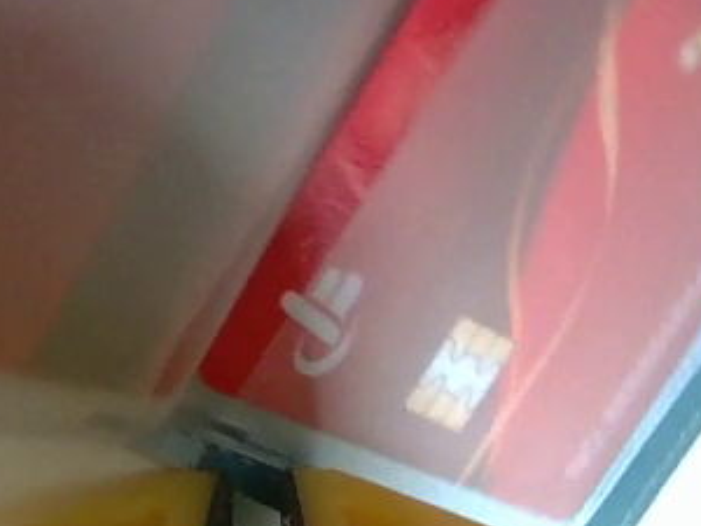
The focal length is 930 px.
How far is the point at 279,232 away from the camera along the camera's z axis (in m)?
0.085

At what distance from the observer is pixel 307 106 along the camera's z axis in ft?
0.273

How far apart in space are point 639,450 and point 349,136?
54mm

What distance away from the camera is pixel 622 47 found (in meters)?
0.089

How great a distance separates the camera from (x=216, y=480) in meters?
0.086

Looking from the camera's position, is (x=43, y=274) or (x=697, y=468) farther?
(x=697, y=468)

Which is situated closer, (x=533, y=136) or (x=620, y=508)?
(x=533, y=136)

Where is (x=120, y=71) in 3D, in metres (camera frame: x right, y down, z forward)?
(-0.019, -0.016, 0.076)

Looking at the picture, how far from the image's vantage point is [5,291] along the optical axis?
7.7 centimetres

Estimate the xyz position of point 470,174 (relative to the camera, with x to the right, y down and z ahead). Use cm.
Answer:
(1.1, -0.8, 8.8)

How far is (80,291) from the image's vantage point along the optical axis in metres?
0.080

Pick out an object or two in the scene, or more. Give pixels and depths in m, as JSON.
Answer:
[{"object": "red card", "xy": [622, 146], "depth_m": 0.092}]

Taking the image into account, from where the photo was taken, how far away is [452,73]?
8.4 cm

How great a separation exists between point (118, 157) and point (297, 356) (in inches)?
0.99

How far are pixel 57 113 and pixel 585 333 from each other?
0.187 feet

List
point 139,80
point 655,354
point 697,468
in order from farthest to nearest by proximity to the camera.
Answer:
1. point 697,468
2. point 655,354
3. point 139,80

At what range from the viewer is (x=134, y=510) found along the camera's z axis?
8.0 cm
